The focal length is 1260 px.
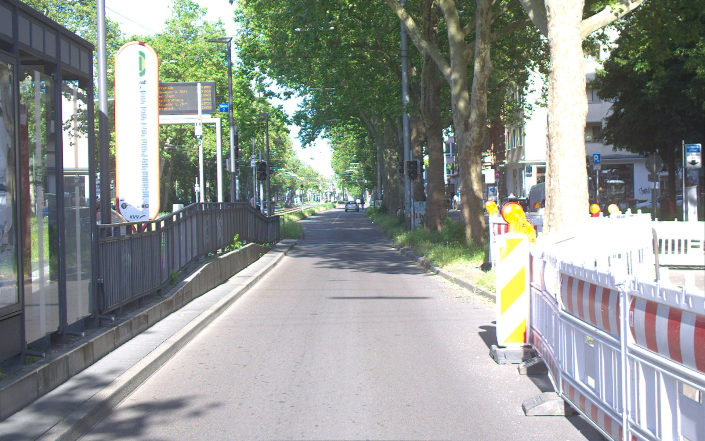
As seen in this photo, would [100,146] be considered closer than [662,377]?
No

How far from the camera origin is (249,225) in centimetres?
2741

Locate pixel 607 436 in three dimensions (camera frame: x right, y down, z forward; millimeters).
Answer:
(1650, 1399, 8059)

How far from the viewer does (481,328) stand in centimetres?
1520

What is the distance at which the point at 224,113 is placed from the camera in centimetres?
2600

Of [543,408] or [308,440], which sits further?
[543,408]

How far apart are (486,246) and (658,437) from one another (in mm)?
21453

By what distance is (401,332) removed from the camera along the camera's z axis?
14.6 meters

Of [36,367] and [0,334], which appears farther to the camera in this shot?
[36,367]

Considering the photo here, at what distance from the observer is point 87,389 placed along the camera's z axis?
31.2 feet

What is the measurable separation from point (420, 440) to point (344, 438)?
51 centimetres

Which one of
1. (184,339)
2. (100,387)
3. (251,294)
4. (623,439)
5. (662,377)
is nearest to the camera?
(662,377)

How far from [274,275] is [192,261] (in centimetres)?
746

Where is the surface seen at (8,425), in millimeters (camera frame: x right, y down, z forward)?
(-2169, 1322, 7988)

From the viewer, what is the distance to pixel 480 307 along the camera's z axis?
1797cm

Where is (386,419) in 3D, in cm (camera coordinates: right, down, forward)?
(26, 142, 886)

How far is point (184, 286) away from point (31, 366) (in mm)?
7799

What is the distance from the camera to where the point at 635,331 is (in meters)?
6.70

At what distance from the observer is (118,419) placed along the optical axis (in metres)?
8.84

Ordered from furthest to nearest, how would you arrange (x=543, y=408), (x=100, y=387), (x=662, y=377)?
1. (x=100, y=387)
2. (x=543, y=408)
3. (x=662, y=377)

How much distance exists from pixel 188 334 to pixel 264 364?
75.7 inches

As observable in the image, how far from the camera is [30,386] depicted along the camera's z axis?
855 centimetres

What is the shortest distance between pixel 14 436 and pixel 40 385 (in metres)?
1.21
